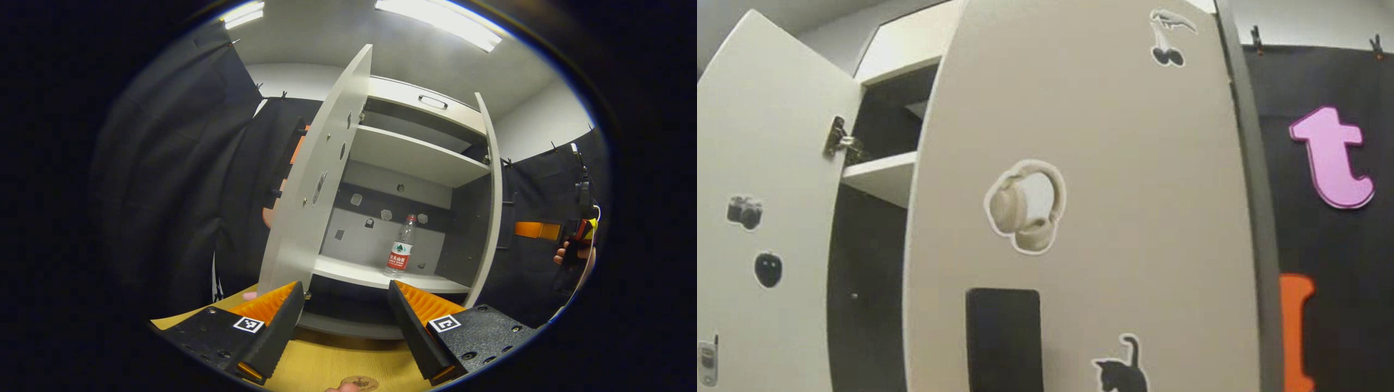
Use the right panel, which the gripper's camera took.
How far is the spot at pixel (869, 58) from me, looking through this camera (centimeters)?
About 54.7 centimeters
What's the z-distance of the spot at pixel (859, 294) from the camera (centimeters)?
About 51.1 centimeters
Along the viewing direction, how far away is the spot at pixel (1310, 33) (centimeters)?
About 120.3 centimeters
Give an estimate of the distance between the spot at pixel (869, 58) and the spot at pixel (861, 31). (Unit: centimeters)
About 147.4 centimeters
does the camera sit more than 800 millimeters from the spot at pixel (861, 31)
Yes
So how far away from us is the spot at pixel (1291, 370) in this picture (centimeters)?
About 59.7 centimeters
